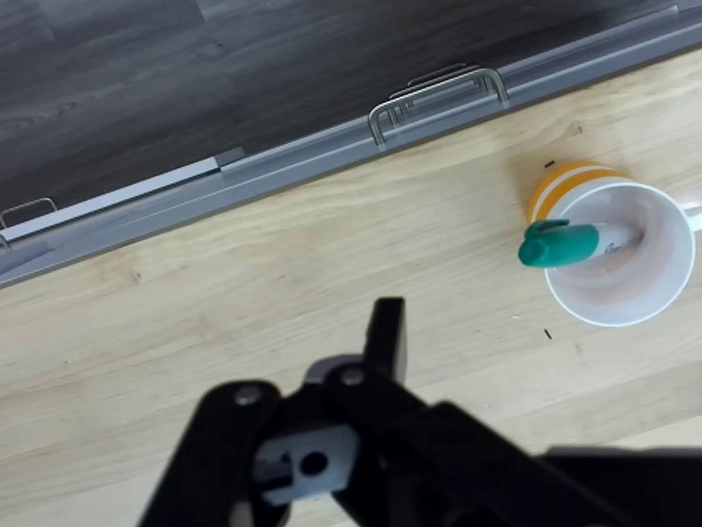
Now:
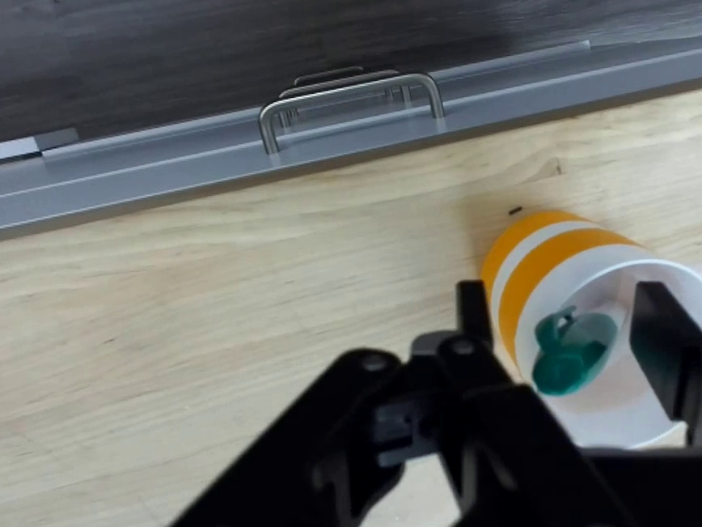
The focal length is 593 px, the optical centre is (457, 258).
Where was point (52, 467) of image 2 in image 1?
[254, 363]
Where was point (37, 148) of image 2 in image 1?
[217, 165]
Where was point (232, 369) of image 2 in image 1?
[359, 294]
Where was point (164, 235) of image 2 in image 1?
[308, 203]
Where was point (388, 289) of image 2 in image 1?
[460, 230]
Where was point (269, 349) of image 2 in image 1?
[382, 278]
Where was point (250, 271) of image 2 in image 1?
[364, 224]
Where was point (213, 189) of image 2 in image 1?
[336, 170]
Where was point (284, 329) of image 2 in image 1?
[391, 264]
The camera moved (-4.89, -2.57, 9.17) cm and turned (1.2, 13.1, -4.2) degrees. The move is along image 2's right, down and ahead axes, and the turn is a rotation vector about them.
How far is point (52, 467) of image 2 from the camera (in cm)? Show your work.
Match in image 1: (254, 363)
Lens distortion: small
Without the rotation = (254, 363) rotated by (-1.2, -13.1, 4.2) degrees = (76, 367)
Shift in y = 367 − 467 = -100 px
Pixels from centre = 367 − 258 = 109 px
Depth = (focal length × move down − pixels from centre × move ahead) ÷ shift = (593 × (-2.57) − 109 × 9.17) ÷ (-100) = (-1524.01 − 999.53) ÷ (-100) = -2523.54 ÷ (-100) = 25.2 cm
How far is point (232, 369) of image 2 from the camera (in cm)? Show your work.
Match in image 1: (359, 294)
Lens distortion: small
Without the rotation = (359, 294) rotated by (-1.2, -13.1, 4.2) degrees = (208, 296)
Shift in y = 296 − 369 = -73 px
Pixels from centre = 296 − 258 = 38 px
Depth = (focal length × move down − pixels from centre × move ahead) ÷ shift = (593 × (-2.57) − 38 × 9.17) ÷ (-73) = (-1524.01 − 348.46) ÷ (-73) = -1872.47 ÷ (-73) = 25.7 cm
